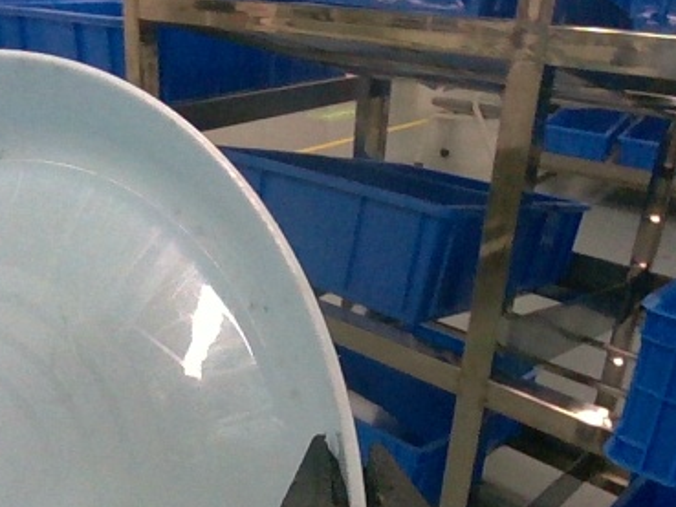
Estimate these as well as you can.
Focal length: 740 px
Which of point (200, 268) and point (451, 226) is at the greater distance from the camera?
point (451, 226)
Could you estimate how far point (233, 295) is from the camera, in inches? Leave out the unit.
4.4
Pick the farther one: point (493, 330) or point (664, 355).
point (493, 330)
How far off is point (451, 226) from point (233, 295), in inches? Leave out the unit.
35.9
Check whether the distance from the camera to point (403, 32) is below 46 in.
yes
